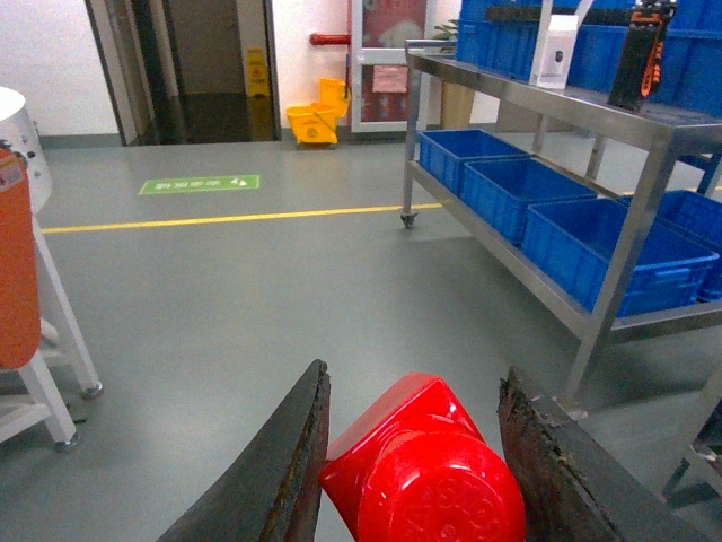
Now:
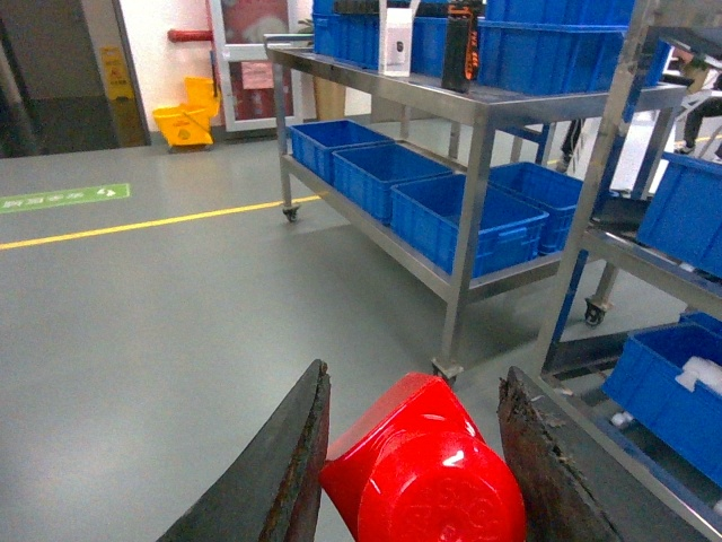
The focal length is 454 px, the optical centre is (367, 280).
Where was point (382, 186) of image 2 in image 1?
[517, 204]
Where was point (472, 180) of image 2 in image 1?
[638, 210]
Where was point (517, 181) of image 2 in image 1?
[672, 211]
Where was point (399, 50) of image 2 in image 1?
[558, 60]
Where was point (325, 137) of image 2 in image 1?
[456, 146]
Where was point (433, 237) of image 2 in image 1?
[573, 266]
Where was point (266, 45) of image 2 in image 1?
[407, 50]
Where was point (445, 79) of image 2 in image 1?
[612, 94]
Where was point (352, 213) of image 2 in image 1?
[477, 228]
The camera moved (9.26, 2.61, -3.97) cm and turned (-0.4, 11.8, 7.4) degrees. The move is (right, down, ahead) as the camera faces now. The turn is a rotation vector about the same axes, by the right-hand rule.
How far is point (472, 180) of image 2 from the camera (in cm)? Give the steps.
In image 1: (638, 210)
Lens distortion: small
Corrected for the turn = (638, 210) rotated by (0.4, -11.8, -7.4) degrees = (514, 188)
Disparity in x = 514 - 472 = 42 px
Pixels from centre = 514 - 367 = 147 px
Depth = (focal length * move right - pixels from centre * move ahead) / disparity = (454 * 9.26 - 147 * (-3.97)) / 42 = (4204.04 - (-583.59)) / 42 = 4787.63 / 42 = 114.0 cm
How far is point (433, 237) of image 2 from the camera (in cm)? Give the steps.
In image 1: (573, 266)
Lens distortion: small
Corrected for the turn = (573, 266) rotated by (0.4, -11.8, -7.4) degrees = (465, 245)
Disparity in x = 465 - 433 = 32 px
Pixels from centre = 465 - 367 = 98 px
Depth = (focal length * move right - pixels from centre * move ahead) / disparity = (454 * 9.26 - 98 * (-3.97)) / 32 = (4204.04 - (-389.06)) / 32 = 4593.1 / 32 = 143.5 cm
